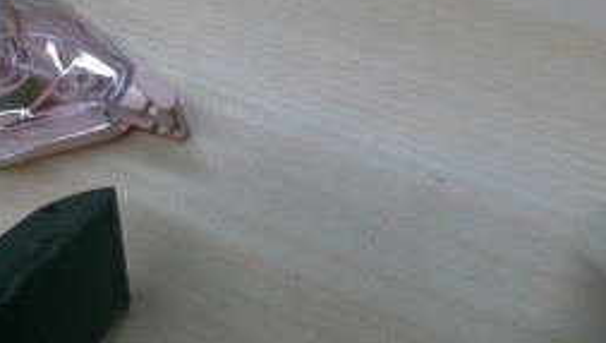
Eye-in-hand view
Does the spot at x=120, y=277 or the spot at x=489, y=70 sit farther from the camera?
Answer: spot at x=489, y=70
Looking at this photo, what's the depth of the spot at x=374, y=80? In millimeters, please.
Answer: 122
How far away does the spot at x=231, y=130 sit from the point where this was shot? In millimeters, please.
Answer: 117
